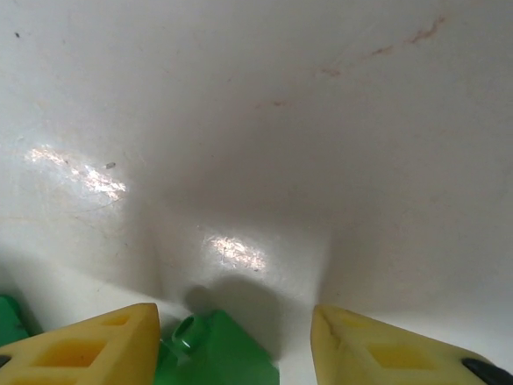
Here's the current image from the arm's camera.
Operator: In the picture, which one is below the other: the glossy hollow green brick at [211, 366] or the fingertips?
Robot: The glossy hollow green brick at [211, 366]
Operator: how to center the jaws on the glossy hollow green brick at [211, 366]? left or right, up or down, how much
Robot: Left: 6 millimetres and down: 2 millimetres
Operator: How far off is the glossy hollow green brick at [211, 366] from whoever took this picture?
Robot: 84 millimetres
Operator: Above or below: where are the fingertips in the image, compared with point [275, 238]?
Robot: Below
